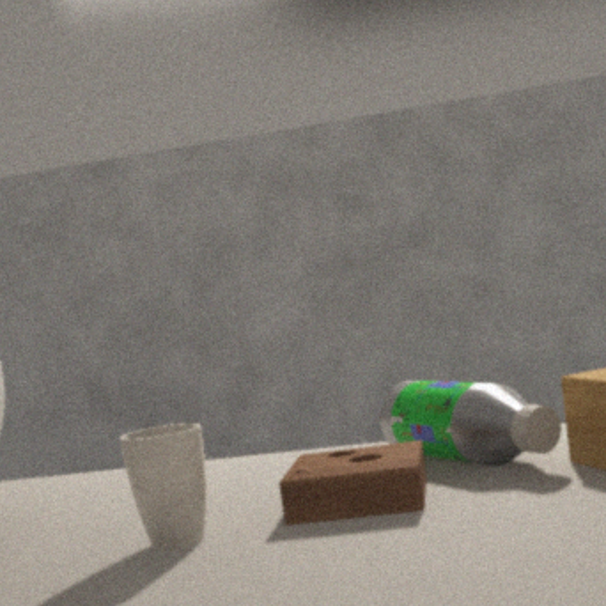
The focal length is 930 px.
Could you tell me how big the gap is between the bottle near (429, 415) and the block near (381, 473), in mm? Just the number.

23

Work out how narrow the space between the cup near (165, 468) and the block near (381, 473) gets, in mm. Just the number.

41

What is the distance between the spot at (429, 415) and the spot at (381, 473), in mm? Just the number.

116

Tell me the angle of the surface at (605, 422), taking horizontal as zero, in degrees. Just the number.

90

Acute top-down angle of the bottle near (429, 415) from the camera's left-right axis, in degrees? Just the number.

62

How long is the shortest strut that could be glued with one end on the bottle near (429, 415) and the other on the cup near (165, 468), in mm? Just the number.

170

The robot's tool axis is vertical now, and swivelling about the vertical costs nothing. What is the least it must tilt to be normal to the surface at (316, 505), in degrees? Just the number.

90

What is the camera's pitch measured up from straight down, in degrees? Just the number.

89

